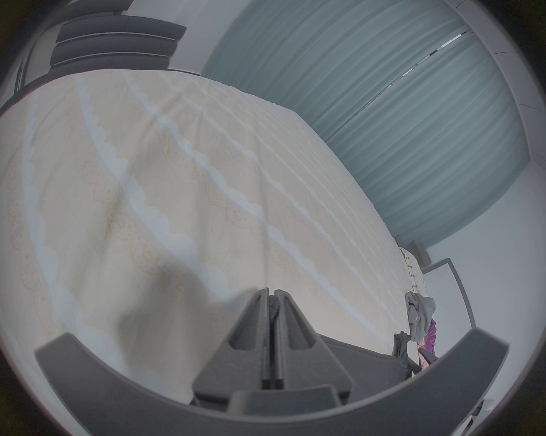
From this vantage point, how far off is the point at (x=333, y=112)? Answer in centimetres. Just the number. 104.7
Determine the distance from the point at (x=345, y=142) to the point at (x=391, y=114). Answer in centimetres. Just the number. 49.5
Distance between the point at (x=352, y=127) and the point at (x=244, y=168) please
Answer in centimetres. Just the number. 134.5
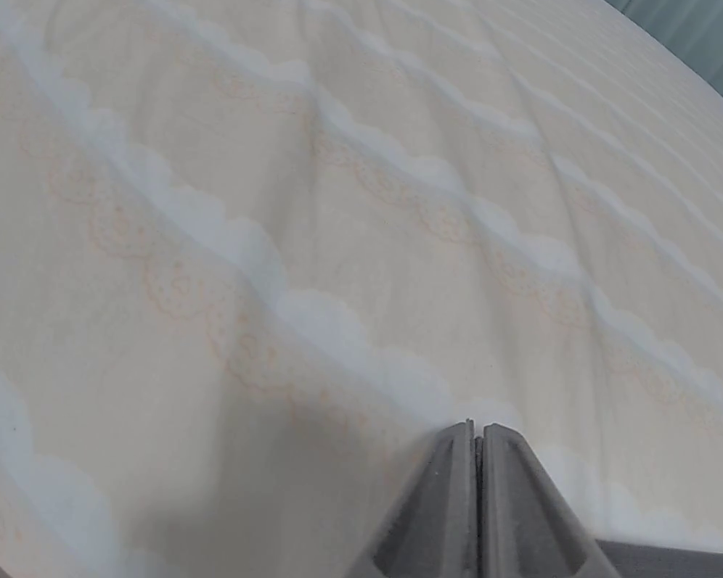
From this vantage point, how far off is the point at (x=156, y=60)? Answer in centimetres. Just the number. 14.9
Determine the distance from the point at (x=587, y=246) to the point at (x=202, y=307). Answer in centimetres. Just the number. 15.6
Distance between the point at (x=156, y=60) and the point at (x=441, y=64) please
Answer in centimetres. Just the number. 15.8
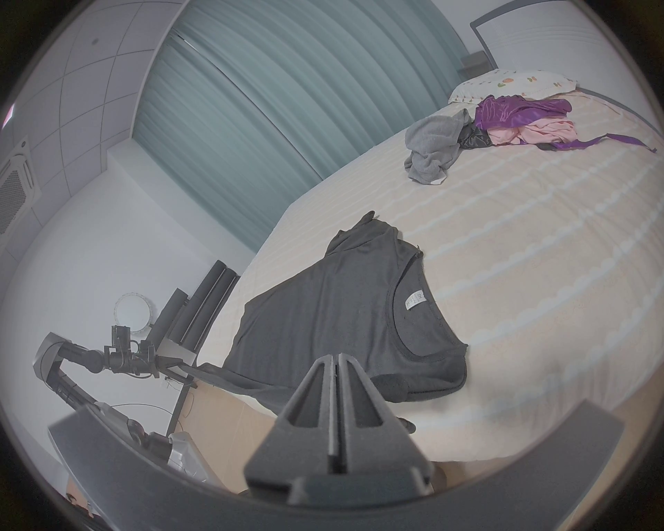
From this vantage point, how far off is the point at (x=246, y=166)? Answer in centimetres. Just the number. 167.4
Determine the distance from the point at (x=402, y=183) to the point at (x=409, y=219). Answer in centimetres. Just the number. 19.3
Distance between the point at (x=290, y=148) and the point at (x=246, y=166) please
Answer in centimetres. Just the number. 56.5
